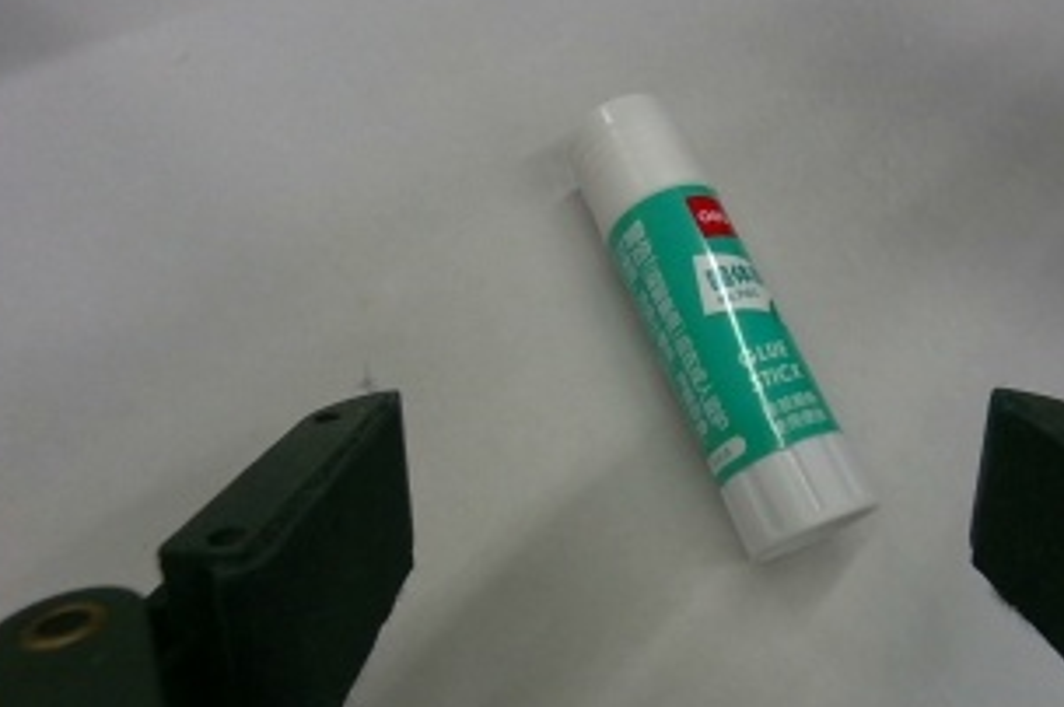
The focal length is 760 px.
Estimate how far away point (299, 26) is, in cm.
18.4
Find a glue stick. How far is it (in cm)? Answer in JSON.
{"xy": [726, 323], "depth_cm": 13.9}
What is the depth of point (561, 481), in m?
0.145
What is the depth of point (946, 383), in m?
0.175
